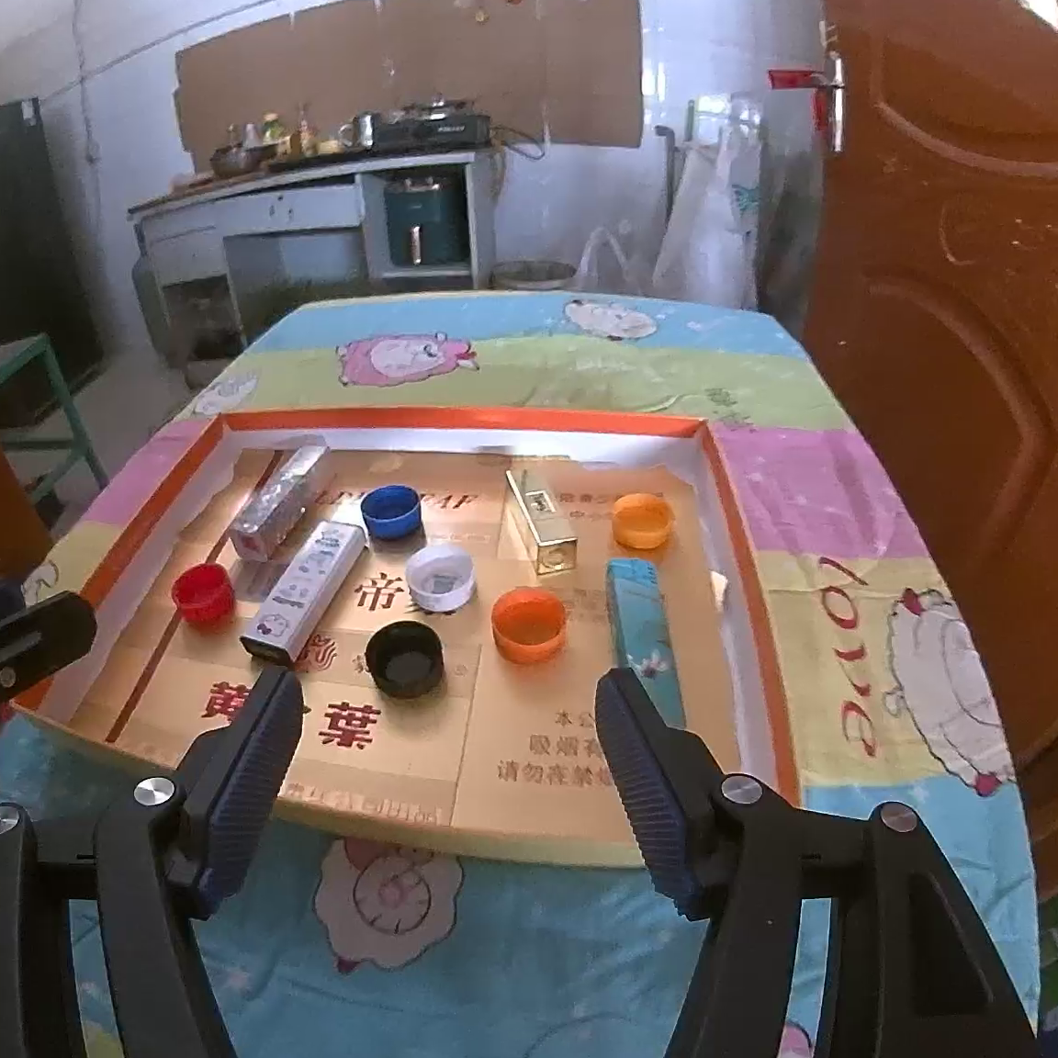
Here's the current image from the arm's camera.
- At a 1.3 centimetres opening, is the white cap seen at [439, 576] too wide for the gripper fingers? Write 1 for yes and 0 for no.
= 1
- Moving the blue cap seen at [391, 512] toward the red cap seen at [203, 594]: is that a move to the left or to the right in this view?
= left
- Is the width of the black cap seen at [405, 658] greater than 2.1 centimetres? Write 1 for yes and 0 for no.
= 1
- To put the blue cap seen at [391, 512] where the orange-rimmed cardboard tray seen at [759, 635] is, should it go right or left in the photo?
= right
